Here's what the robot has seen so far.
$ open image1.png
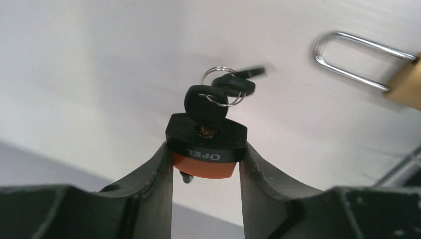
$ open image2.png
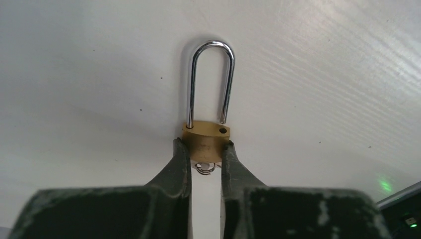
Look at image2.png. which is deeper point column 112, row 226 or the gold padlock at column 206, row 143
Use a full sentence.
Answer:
Of the two, point column 112, row 226 and the gold padlock at column 206, row 143, the farther is the gold padlock at column 206, row 143.
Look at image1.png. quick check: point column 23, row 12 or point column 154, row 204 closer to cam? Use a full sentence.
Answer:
Of point column 23, row 12 and point column 154, row 204, the shallower in depth is point column 154, row 204.
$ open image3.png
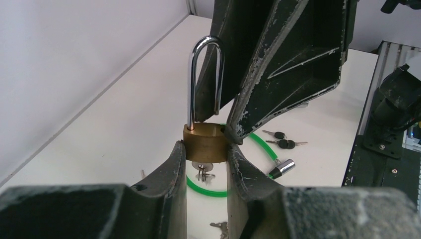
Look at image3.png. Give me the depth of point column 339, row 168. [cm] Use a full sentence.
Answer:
Point column 339, row 168 has a depth from the camera of 45.6 cm.
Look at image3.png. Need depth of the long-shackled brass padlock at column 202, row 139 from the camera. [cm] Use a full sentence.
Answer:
The photo places the long-shackled brass padlock at column 202, row 139 at a depth of 13.1 cm.
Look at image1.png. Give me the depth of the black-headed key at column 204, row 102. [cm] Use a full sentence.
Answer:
Measured from the camera, the black-headed key at column 204, row 102 is 11.0 cm away.
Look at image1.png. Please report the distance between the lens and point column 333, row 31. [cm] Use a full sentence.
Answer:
Point column 333, row 31 lies at roughly 13.4 cm from the camera.
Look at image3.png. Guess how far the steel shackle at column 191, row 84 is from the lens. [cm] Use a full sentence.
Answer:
Relative to the camera, the steel shackle at column 191, row 84 sits at a depth of 11.8 cm.
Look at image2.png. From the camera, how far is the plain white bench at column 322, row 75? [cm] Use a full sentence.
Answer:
The plain white bench at column 322, row 75 is at a depth of 11.9 cm.
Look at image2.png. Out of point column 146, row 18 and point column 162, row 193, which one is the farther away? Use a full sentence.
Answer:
Between point column 146, row 18 and point column 162, row 193, the more distant from the lens is point column 146, row 18.
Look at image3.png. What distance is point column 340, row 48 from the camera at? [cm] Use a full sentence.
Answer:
The distance between the lens and point column 340, row 48 is 12.6 cm.
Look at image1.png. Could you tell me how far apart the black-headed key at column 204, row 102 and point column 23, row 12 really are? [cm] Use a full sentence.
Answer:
A string stretched from the black-headed key at column 204, row 102 to point column 23, row 12 would measure 19.5 cm.
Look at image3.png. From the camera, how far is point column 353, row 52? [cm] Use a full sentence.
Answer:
The camera is separated from point column 353, row 52 by 65.6 cm.
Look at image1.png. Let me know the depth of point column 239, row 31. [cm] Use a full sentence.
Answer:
The camera's distance to point column 239, row 31 comes out to 14.8 cm.
